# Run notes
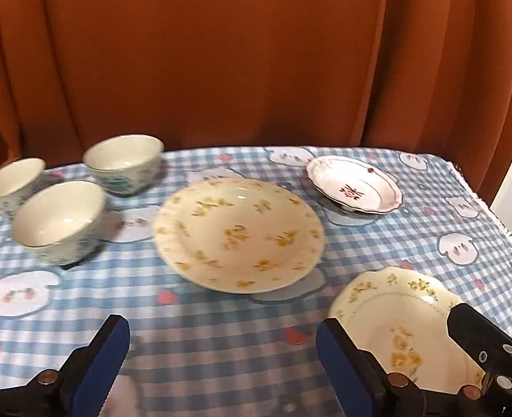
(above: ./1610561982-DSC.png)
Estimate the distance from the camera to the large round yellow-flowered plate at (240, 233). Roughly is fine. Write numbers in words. Thirty-seven centimetres.
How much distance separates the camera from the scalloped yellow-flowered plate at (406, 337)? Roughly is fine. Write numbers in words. Twenty-seven centimetres.
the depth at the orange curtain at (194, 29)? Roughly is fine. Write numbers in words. Forty-two centimetres.
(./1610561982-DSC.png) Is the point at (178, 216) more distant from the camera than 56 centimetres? No.
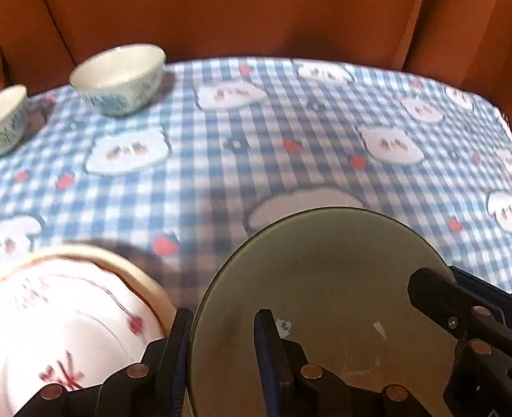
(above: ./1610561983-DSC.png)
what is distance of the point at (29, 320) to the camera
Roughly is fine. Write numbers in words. Fifteen centimetres.
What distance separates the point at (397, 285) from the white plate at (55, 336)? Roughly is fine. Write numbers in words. Twenty-two centimetres.
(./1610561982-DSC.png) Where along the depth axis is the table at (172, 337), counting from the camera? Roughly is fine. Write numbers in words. Twenty-five centimetres.
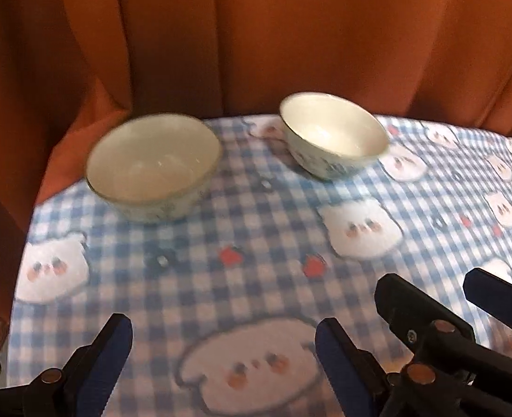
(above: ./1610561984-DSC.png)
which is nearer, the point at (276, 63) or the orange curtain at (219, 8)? The orange curtain at (219, 8).
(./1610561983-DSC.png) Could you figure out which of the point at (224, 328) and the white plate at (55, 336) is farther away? The white plate at (55, 336).
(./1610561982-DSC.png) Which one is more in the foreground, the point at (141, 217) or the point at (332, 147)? The point at (141, 217).
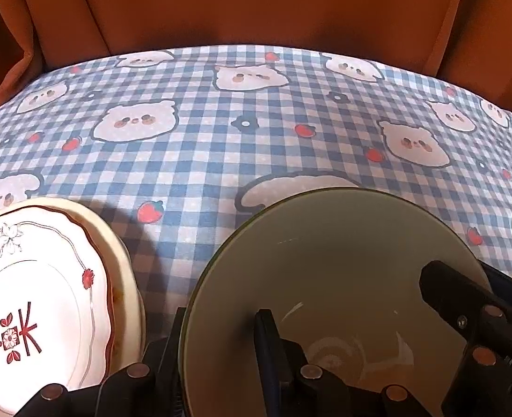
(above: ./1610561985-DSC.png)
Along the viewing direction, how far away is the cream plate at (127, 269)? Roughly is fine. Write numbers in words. Fifteen centimetres.
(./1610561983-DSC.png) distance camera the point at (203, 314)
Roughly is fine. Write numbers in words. Ten centimetres.
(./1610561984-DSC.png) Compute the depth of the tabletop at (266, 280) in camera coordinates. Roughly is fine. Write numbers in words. Twenty-five centimetres.
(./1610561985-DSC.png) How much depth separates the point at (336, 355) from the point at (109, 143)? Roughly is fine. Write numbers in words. Sixteen centimetres.
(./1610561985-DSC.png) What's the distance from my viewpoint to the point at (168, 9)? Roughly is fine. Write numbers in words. Thirty-seven centimetres.
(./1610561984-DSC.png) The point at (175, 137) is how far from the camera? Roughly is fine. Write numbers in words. Twenty-eight centimetres.
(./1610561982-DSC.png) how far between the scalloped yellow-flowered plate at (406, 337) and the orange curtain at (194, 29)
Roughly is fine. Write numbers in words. Fifty-four centimetres.
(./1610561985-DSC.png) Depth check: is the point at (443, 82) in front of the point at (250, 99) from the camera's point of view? No.
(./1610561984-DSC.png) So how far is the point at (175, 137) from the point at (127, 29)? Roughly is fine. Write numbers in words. Thirteen centimetres.
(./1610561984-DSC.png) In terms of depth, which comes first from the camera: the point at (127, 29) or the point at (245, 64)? The point at (127, 29).
